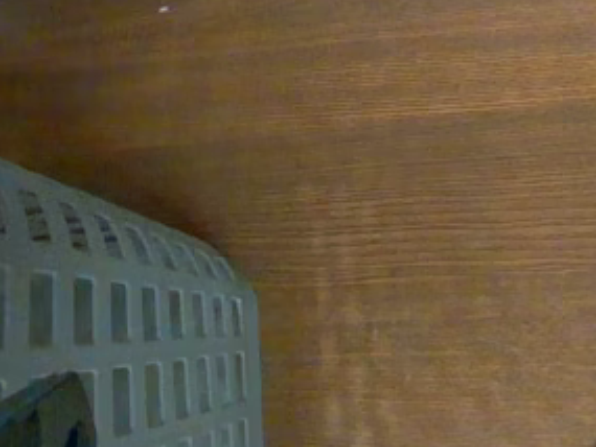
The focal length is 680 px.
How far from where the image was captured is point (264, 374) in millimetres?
464

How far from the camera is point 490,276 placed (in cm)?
40.7

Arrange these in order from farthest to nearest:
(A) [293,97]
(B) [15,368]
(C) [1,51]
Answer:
1. (C) [1,51]
2. (A) [293,97]
3. (B) [15,368]

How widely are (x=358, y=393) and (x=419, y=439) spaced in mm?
47

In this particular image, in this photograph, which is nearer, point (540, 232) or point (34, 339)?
point (34, 339)

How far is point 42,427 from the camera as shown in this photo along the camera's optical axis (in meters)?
0.096

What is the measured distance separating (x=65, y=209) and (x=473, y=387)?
0.243 meters

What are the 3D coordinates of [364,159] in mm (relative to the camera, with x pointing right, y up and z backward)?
(45, 43, -453)

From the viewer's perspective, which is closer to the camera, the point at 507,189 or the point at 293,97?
the point at 507,189

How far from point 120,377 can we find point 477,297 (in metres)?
0.203

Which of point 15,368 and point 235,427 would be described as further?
point 235,427

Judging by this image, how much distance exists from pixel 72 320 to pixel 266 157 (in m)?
0.210

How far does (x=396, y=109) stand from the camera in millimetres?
448

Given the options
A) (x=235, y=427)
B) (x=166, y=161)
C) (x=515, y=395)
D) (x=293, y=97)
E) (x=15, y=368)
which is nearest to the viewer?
(x=15, y=368)

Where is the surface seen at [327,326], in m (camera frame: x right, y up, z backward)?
(0.020, -0.066, -0.449)

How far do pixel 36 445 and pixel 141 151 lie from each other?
0.453m

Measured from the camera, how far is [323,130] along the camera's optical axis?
0.470m

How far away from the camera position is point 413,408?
1.372ft

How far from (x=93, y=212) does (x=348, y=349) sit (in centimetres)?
17.9

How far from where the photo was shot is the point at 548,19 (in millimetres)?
409

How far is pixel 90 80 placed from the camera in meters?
0.563

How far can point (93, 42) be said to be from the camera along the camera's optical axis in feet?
1.863

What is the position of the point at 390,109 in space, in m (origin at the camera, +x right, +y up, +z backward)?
(0.062, 0.076, -0.450)
